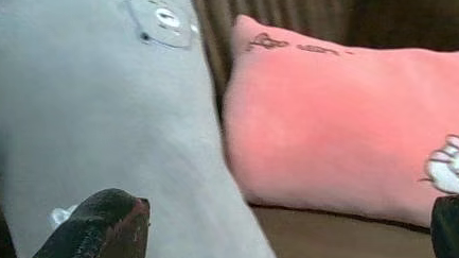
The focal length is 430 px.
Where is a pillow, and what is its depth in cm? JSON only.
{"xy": [363, 132], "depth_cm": 51.2}
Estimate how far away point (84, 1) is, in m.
0.379
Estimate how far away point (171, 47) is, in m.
0.413
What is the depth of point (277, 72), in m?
0.555
